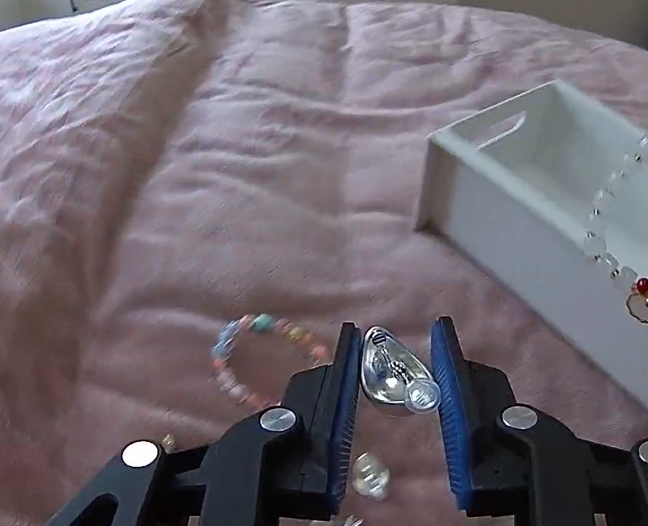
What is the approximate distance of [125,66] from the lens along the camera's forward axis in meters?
0.466

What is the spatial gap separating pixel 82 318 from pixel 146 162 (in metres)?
0.175

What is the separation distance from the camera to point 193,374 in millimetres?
270

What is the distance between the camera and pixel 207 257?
32.4cm

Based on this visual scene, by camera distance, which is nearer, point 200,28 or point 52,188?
point 52,188

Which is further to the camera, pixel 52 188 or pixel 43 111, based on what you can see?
pixel 43 111

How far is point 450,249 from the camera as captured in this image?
359 millimetres

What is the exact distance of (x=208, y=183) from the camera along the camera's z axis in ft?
1.224

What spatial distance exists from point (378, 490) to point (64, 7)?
2.041 meters

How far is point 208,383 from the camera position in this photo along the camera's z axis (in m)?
0.266

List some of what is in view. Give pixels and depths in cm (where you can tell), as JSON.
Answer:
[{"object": "silver earring", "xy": [388, 373]}, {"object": "bracelet", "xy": [641, 230]}, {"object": "bed", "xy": [91, 186], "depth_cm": 35.2}]

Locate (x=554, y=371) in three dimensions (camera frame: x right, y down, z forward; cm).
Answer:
(16.1, 8.1, 28.4)

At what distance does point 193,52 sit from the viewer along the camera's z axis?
550 mm

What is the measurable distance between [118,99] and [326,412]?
1.483 feet

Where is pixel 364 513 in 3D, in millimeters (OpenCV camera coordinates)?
(18, 143, 228)

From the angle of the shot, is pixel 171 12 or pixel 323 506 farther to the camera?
pixel 171 12

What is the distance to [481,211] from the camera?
1.018 feet

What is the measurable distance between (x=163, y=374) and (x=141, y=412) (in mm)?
30
